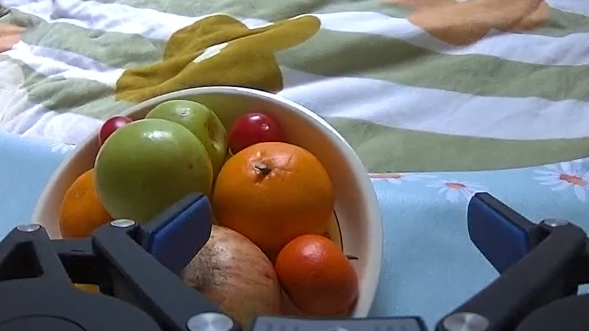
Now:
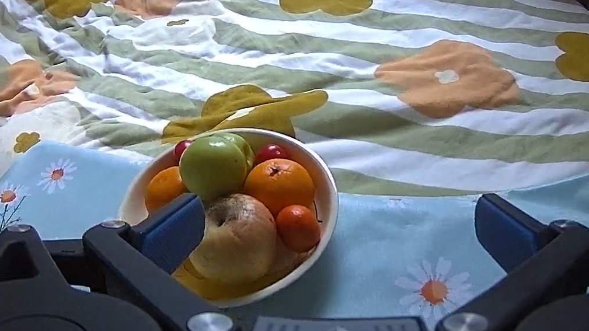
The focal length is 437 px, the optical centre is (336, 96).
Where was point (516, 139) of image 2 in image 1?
[558, 71]
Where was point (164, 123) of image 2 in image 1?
[119, 73]
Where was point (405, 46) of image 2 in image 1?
out of view
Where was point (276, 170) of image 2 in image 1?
[267, 169]
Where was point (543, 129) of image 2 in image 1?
[586, 58]
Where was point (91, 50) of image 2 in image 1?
out of view
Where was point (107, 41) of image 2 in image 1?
out of view
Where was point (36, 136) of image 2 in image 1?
out of view
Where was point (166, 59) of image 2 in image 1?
out of view
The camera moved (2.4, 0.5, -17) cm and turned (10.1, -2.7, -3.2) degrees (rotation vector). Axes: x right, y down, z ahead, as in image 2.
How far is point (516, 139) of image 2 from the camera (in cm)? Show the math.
In image 1: (558, 71)
Lens distortion: too large to triangulate
Depth by eye ≈ 71.1 cm
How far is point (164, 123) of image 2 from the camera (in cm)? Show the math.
In image 1: (119, 73)
Lens distortion: too large to triangulate
Depth by eye ≈ 80.7 cm
